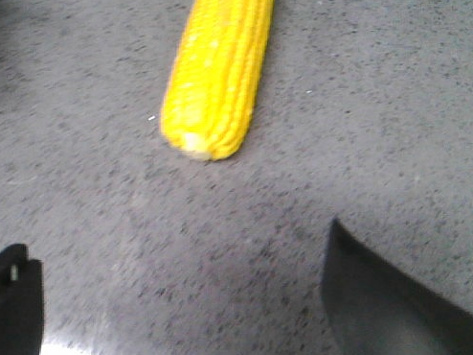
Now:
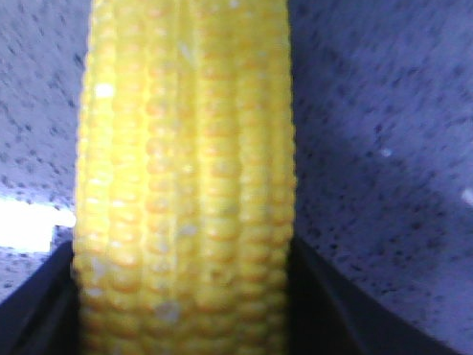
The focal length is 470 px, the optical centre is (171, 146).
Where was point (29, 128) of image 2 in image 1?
[142, 45]
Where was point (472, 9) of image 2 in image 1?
out of view
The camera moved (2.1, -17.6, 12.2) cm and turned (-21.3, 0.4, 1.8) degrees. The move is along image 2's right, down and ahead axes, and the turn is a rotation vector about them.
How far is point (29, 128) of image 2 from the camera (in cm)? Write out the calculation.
Match in image 1: (142, 45)
Lens distortion: small
Corrected for the turn = (142, 45) rotated by (21.3, -0.4, -1.8) degrees = (127, -163)
Disparity in y = -163 − 128 = -291 px
Pixels from centre = -163 − 146 = -309 px
Depth = (focal length × move down − pixels from centre × move ahead) ÷ disparity = (470 × (-17.6) − (-309) × 12.2) ÷ (-291) = (-8272 − (-3769.8)) ÷ (-291) = -4502.2 ÷ (-291) = 15.5 cm
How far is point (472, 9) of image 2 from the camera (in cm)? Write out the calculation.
Match in image 1: out of view, so can't triangulate
Depth by eye ≈ 14.9 cm
